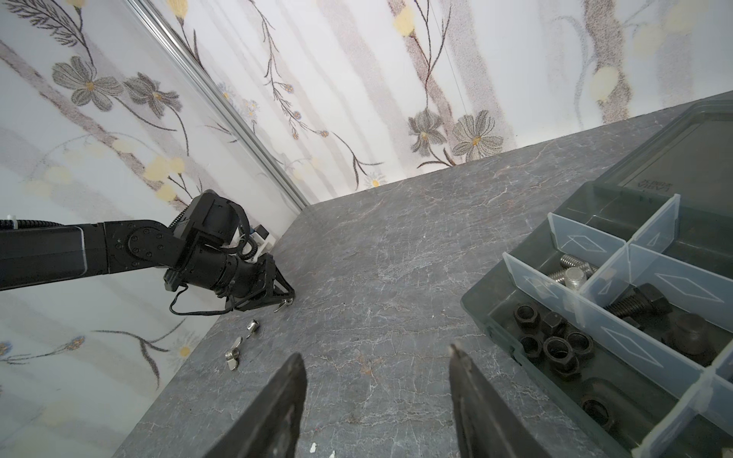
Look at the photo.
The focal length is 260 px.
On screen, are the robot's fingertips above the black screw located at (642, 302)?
no
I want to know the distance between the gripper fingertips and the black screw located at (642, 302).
approx. 0.249 m
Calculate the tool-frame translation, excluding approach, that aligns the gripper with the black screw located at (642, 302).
right 0.220 m and down 0.064 m
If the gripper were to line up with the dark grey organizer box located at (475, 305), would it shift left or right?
right
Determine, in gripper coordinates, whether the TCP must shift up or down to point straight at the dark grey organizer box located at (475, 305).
down
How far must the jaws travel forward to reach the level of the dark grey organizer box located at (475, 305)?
approx. 0.145 m
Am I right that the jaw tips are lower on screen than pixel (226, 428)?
no
